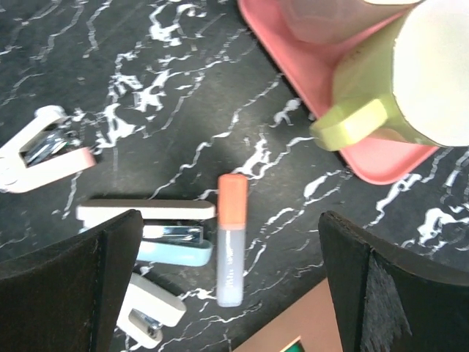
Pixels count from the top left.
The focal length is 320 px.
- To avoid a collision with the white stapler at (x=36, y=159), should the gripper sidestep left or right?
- right
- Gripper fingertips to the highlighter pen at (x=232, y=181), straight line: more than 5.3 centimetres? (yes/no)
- yes
